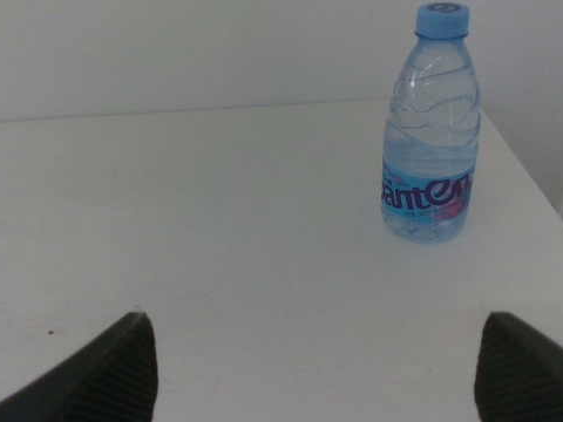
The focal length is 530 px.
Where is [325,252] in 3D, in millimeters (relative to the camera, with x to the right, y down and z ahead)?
(34, 32, 404)

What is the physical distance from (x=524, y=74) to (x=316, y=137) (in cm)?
26.9

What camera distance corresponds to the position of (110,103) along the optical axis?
0.635 m

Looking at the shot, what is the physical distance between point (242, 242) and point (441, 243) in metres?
0.155

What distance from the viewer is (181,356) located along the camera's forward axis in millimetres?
327

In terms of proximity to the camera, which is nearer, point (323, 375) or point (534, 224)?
point (323, 375)

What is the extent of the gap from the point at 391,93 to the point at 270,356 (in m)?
0.412

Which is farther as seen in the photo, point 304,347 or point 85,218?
point 85,218

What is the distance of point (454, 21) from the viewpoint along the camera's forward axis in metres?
0.329

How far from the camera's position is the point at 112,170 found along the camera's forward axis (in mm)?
526

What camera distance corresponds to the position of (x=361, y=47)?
60.4 cm

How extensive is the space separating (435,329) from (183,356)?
0.159m

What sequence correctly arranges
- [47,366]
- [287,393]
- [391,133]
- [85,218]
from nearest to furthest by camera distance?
[287,393] → [47,366] → [391,133] → [85,218]

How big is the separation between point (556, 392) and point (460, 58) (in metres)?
0.298

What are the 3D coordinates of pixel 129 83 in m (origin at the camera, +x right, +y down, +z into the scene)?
(-0.177, -0.149, 0.621)

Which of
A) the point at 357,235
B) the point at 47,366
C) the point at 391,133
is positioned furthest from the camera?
the point at 357,235

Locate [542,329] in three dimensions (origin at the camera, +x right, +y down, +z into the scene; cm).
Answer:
(16.2, 7.4, 33.1)

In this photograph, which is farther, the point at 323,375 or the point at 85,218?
the point at 85,218

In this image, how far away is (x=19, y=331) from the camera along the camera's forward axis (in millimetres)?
352

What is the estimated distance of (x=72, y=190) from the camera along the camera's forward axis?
1.639 ft

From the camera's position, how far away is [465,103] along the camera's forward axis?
1.167ft

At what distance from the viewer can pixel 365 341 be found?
1.082 ft

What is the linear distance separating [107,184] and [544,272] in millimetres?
380
